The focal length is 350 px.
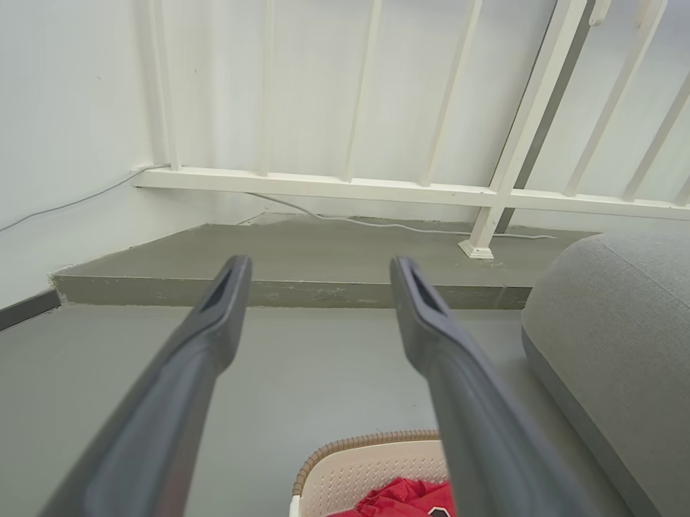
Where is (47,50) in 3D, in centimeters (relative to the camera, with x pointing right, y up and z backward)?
(-47.1, 33.2, -48.2)

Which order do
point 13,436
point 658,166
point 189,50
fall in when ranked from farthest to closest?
point 658,166 > point 189,50 > point 13,436

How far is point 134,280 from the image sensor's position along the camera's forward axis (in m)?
0.687

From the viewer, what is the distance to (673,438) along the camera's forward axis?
0.446 metres

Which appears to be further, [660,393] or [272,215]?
[272,215]

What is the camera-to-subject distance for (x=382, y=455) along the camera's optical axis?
1.469ft

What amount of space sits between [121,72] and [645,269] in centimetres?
91.3

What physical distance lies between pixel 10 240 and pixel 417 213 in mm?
999

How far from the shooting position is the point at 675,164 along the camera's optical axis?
985mm

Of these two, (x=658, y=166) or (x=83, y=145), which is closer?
(x=83, y=145)

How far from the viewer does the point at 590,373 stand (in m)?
0.563

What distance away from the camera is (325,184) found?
792 millimetres

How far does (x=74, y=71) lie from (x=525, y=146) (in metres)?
0.923

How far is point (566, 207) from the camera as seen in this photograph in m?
0.942

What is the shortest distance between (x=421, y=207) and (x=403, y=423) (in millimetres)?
671

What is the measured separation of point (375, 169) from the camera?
3.497ft

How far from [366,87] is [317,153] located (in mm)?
330

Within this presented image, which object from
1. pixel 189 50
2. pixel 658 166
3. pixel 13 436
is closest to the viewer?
pixel 13 436

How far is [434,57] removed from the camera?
0.918 meters

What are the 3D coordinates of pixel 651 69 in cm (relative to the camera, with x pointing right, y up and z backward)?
(74.5, 46.0, -87.5)

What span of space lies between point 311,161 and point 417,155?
1.043 feet

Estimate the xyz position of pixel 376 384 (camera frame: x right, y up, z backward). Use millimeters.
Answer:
(56, -235, -670)

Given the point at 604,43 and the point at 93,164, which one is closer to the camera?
the point at 93,164
